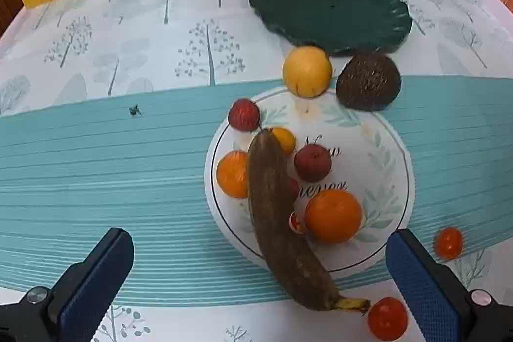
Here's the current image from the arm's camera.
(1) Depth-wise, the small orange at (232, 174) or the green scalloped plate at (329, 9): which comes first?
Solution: The small orange.
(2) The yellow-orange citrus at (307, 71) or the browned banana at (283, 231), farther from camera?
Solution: The yellow-orange citrus.
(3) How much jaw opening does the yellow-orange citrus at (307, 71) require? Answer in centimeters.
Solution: 5.3 centimeters.
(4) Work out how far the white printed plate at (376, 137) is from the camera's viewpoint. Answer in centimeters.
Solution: 30.0 centimeters.
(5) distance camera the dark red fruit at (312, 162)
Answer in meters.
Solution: 0.255 meters.
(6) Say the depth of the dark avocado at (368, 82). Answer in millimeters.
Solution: 278 millimeters.
